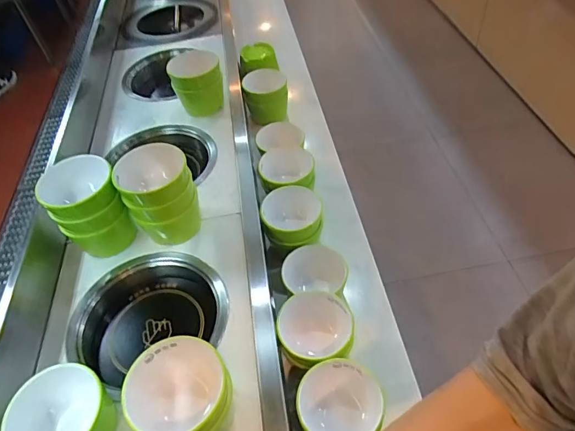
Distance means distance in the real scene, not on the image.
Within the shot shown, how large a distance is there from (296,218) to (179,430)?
1.375 feet

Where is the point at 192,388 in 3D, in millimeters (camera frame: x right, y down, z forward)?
(-112, 205, 513)

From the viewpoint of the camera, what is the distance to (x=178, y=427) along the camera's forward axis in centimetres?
47.3

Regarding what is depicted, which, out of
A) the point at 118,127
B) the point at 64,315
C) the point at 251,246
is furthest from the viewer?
the point at 118,127

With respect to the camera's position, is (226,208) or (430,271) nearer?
(226,208)

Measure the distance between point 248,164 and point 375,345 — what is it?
1.527 ft

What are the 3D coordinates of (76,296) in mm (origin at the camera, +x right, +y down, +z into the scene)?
(-327, 125, 675)

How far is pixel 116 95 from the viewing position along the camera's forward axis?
1.014 metres

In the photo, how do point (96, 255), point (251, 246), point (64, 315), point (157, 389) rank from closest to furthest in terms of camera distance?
point (157, 389), point (64, 315), point (96, 255), point (251, 246)

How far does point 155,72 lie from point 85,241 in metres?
0.579

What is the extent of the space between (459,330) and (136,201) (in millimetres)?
1288

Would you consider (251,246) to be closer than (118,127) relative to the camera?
Yes

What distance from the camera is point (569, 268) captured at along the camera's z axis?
0.345m

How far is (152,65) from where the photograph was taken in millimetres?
1095

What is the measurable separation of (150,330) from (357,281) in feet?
1.173

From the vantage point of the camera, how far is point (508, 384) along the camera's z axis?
355 millimetres

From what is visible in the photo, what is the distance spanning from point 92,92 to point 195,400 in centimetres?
77.3

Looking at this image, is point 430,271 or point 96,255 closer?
point 96,255

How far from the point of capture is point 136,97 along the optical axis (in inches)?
40.49

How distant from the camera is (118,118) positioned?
3.350 ft

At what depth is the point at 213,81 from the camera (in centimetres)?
88.7

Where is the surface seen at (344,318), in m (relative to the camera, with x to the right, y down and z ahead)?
(0.084, 0.152, 0.639)

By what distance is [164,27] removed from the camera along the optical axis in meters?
1.650
